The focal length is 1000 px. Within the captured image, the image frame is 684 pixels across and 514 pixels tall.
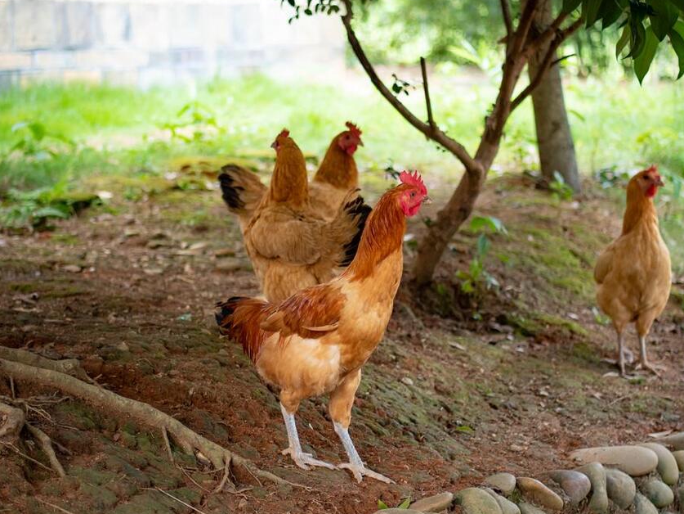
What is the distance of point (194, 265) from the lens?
6809 mm

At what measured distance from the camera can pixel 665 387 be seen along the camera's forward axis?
19.9 ft

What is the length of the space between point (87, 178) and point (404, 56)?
10.3 m

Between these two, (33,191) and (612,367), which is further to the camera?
(33,191)

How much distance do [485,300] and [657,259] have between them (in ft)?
4.10

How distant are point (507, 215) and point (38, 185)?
3.87 meters

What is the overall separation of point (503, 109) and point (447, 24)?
38.8 feet

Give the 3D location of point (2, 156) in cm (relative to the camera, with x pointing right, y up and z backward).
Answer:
(-279, 83, -837)

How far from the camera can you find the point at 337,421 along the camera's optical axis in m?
4.13

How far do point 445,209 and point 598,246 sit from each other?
2.24 metres

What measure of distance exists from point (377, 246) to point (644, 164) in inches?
269

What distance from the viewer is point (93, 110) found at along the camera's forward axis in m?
10.7

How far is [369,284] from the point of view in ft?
12.7

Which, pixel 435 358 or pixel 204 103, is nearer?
pixel 435 358

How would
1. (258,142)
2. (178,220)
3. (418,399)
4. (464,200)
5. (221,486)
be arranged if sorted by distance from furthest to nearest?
1. (258,142)
2. (178,220)
3. (464,200)
4. (418,399)
5. (221,486)

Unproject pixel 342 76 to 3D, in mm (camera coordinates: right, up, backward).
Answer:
(12, 2566, -14253)

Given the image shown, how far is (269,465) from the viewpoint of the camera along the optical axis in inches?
157

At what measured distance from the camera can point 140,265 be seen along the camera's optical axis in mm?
6773

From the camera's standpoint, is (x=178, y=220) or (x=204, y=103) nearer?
(x=178, y=220)

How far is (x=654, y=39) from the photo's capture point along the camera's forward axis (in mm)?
3133

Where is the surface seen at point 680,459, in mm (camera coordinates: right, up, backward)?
(1686, -1008, -4970)

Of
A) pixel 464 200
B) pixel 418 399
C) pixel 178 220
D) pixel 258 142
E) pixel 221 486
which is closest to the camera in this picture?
pixel 221 486

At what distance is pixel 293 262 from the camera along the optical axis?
524cm
